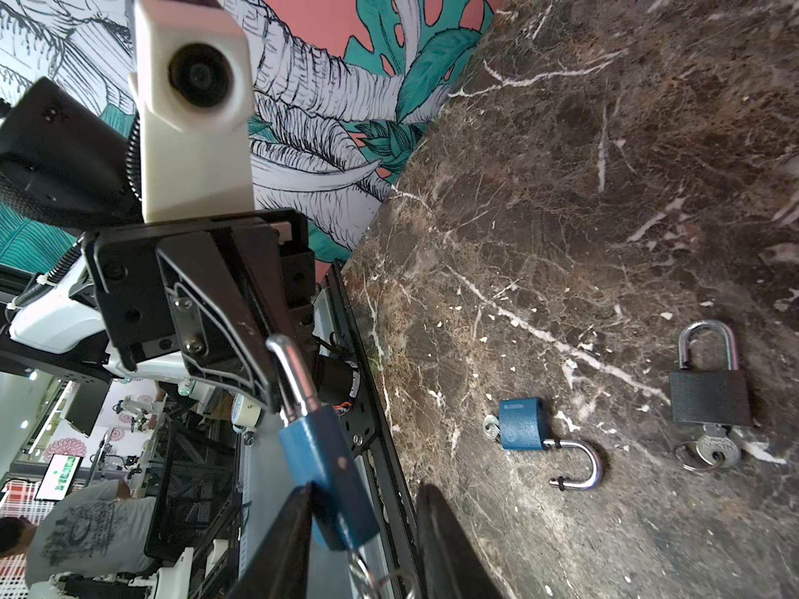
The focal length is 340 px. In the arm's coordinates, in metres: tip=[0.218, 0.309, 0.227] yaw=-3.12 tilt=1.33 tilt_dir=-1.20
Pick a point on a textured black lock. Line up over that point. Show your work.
Textured black lock: at (709, 397)
Spot straight below the gripper: (356, 502)
Offset right in the image ≈ 0.062 m
Offset up in the image ≈ 0.061 m
Image right, in the arm's axes = (cos(yaw), sin(yaw)) = (cos(-3.12), sin(-3.12)) = (-1.000, -0.022)
Image up, in the arm's axes = (-sin(yaw), cos(yaw)) = (0.022, -1.000)
Move = offset right · image right + offset up · image up = 0.062 · (-1.000, -0.022) + 0.061 · (0.022, -1.000) = (-0.061, -0.062) m
Goal = tip + move = (0.218, 0.309) + (-0.061, -0.062) = (0.157, 0.247) m
Distance to move = √((-0.061)² + (-0.062)²) = 0.087 m
Lined up before moving (within 0.02 m)? 0.087 ≥ 0.02, so no
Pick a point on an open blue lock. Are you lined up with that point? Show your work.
Open blue lock: at (523, 425)
Spot straight below the gripper: (356, 502)
Offset right in the image ≈ -0.047 m (as if seen from straight overhead; perspective puts the point's pixel right of the landing spot)
Offset up in the image ≈ 0.080 m
Image right, in the arm's axes = (cos(yaw), sin(yaw)) = (cos(-3.12), sin(-3.12)) = (-1.000, -0.022)
Image up, in the arm's axes = (-sin(yaw), cos(yaw)) = (0.022, -1.000)
Move = offset right · image right + offset up · image up = -0.047 · (-1.000, -0.022) + 0.080 · (0.022, -1.000) = (0.049, -0.079) m
Goal = tip + move = (0.218, 0.309) + (0.049, -0.079) = (0.267, 0.230) m
Distance to move = √(0.049² + (-0.079)²) = 0.093 m
Lined up (within 0.02 m)? 0.093 ≥ 0.02, so no
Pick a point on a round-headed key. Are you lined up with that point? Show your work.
Round-headed key: at (713, 448)
Spot straight below the gripper: (356, 502)
Offset right in the image ≈ 0.050 m
Offset up in the image ≈ 0.040 m
Image right, in the arm's axes = (cos(yaw), sin(yaw)) = (cos(-3.12), sin(-3.12)) = (-1.000, -0.022)
Image up, in the arm's axes = (-sin(yaw), cos(yaw)) = (0.022, -1.000)
Move = offset right · image right + offset up · image up = 0.050 · (-1.000, -0.022) + 0.040 · (0.022, -1.000) = (-0.049, -0.041) m
Goal = tip + move = (0.218, 0.309) + (-0.049, -0.041) = (0.169, 0.268) m
Distance to move = √((-0.049)² + (-0.041)²) = 0.064 m
Lined up (within 0.02 m)? 0.064 ≥ 0.02, so no
